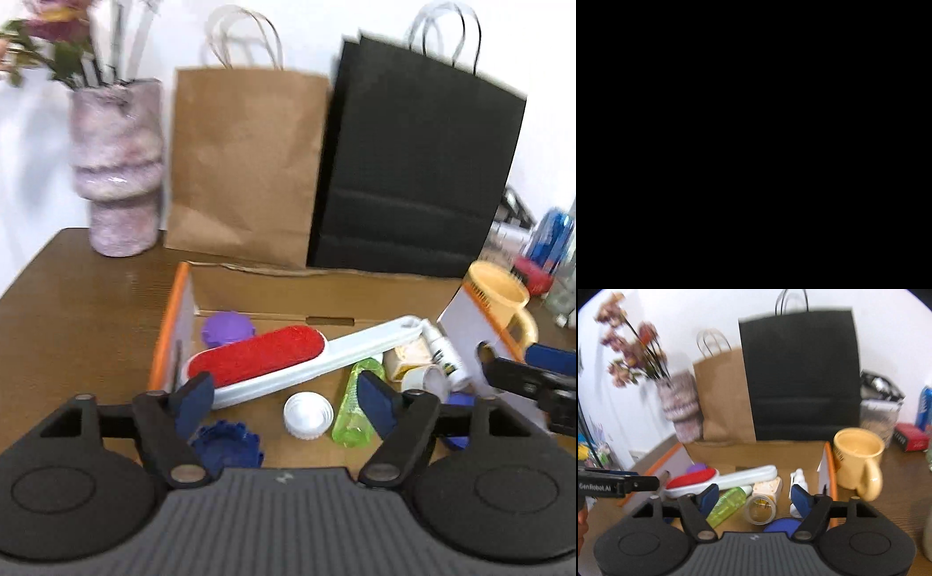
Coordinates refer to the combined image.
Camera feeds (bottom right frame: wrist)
<question>please estimate depth for point column 633, row 387
A) 1390mm
B) 320mm
C) 667mm</question>
<answer>C</answer>
<question>Which is further off, point column 668, row 358 or point column 892, row 401?
A) point column 668, row 358
B) point column 892, row 401</question>
<answer>A</answer>
<question>How far would I have to move to get from point column 723, row 346 to point column 667, row 432 in a straight line?
A) 752mm
B) 1572mm
C) 1087mm
D) 520mm</question>
<answer>D</answer>
<question>How far apart are point column 892, row 401 and point column 668, row 358 in real space, point to point?
A) 725mm
B) 3426mm
C) 1217mm
D) 2042mm</question>
<answer>A</answer>
<question>In terms of depth, which comes first from the camera: point column 723, row 346 or point column 870, row 403?
A) point column 723, row 346
B) point column 870, row 403</question>
<answer>B</answer>
